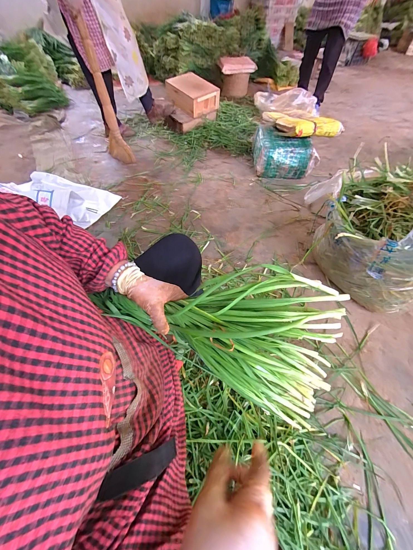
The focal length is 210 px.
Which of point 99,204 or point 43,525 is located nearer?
point 43,525

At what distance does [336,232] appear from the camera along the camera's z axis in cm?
79.7

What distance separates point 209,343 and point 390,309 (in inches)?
36.40

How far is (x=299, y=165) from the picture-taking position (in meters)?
1.403

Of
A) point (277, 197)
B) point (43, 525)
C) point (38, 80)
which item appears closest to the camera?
point (43, 525)

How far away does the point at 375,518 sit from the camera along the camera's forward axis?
0.585 meters

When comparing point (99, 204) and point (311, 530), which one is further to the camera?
point (99, 204)

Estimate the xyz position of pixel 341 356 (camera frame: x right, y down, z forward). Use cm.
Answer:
(51.9, 31.4, 82.4)

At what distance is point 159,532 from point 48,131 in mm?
2349

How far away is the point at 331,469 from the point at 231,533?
0.670 m

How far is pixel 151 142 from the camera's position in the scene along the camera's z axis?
1.688m

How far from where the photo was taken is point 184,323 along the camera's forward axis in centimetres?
35.6

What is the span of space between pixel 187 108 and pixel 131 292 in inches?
68.62

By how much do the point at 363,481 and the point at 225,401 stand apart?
453mm

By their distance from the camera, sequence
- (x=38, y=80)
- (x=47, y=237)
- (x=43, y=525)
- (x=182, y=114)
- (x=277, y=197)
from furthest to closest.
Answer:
(x=38, y=80), (x=182, y=114), (x=277, y=197), (x=47, y=237), (x=43, y=525)

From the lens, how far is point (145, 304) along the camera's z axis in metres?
0.360

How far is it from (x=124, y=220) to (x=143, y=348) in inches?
38.46

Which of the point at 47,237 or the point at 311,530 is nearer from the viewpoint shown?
the point at 47,237

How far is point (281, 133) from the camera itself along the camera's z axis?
54.76 inches

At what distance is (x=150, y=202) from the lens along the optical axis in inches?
50.33

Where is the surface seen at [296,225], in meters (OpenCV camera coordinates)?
(0.522, -0.289, 1.250)

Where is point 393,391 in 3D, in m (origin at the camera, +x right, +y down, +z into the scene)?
(0.672, 0.420, 0.770)

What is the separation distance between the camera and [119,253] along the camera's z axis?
386 millimetres
